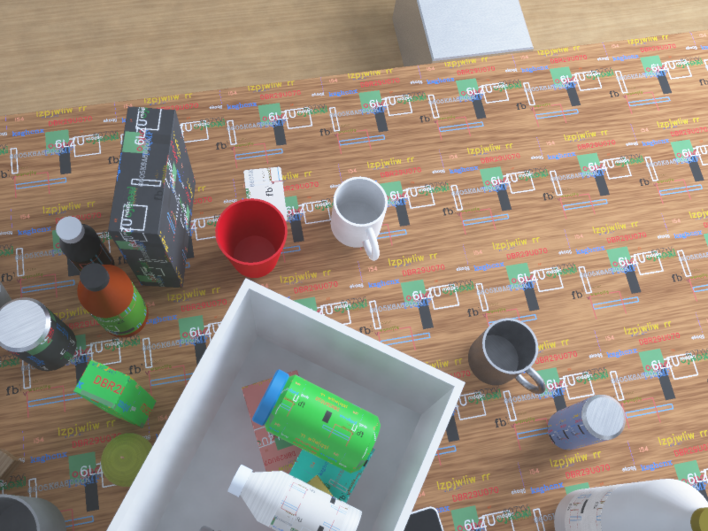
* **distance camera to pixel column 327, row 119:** 113.5 centimetres
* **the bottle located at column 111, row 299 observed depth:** 88.2 centimetres
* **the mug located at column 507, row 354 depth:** 103.4 centimetres
